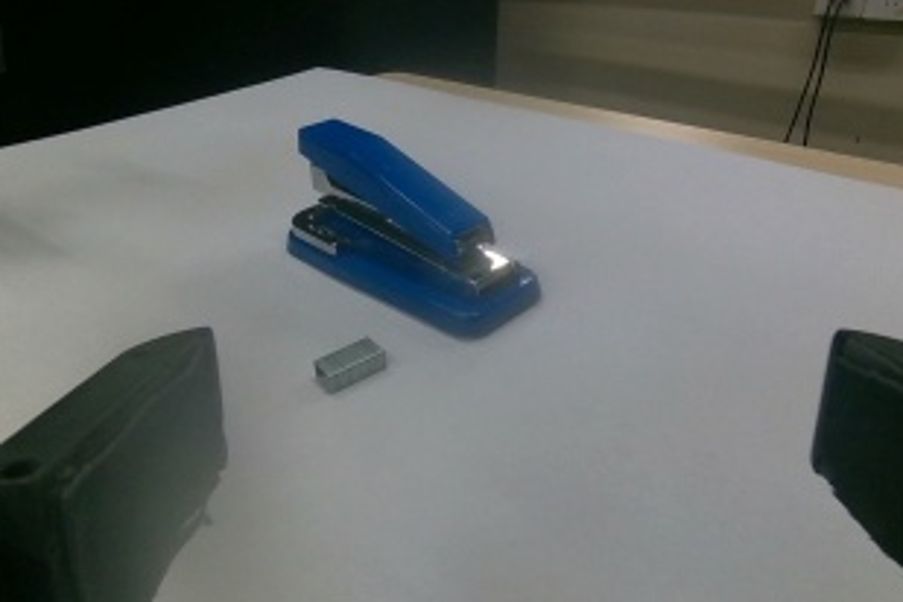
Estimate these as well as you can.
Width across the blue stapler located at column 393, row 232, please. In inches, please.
2.2 inches
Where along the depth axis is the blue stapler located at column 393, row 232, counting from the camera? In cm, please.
28.6 centimeters
